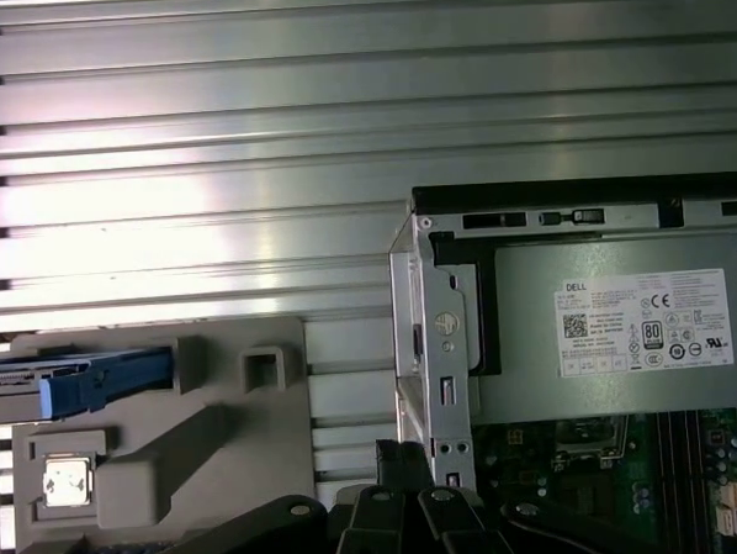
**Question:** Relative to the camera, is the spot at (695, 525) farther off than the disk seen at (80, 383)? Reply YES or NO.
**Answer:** YES

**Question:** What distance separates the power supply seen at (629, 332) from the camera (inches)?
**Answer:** I'd estimate 8.3 inches.

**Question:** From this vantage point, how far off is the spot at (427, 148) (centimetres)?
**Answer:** Maybe 37.5 centimetres.

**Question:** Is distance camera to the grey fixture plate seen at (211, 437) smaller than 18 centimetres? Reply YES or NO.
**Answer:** NO

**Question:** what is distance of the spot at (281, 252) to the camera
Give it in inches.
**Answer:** 14.5 inches or so.

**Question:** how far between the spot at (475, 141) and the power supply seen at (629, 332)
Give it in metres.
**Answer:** Best guess: 0.212 metres.

